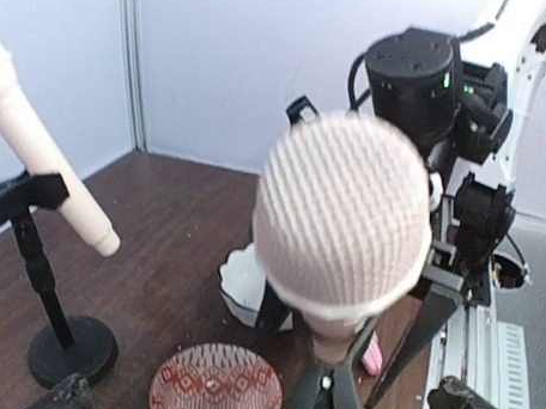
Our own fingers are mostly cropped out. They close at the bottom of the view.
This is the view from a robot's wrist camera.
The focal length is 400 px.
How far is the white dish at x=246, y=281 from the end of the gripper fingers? Approximately 16.8 inches.
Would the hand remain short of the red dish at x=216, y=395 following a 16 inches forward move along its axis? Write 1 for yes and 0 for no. 0
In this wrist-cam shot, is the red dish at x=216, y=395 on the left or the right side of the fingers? Left.
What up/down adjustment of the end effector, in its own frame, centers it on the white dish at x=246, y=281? 8.9 inches down.
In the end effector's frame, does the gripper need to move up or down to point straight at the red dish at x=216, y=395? Down.
